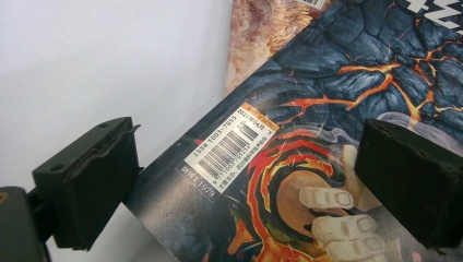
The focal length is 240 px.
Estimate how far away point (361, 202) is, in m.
0.085
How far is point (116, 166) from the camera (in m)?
0.074
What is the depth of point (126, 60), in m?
0.159
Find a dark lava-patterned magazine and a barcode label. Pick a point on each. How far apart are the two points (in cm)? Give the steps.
Dark lava-patterned magazine: at (251, 193), depth ≈ 8.4 cm
Barcode label: at (211, 166), depth ≈ 8.8 cm
Difference across the image ≈ 1.7 cm
Depth difference = 8.8 − 8.4 = 0.4 cm
Total distance = √(difference across the image² + depth difference²) = √(1.7² + 0.4²) = 1.7 cm
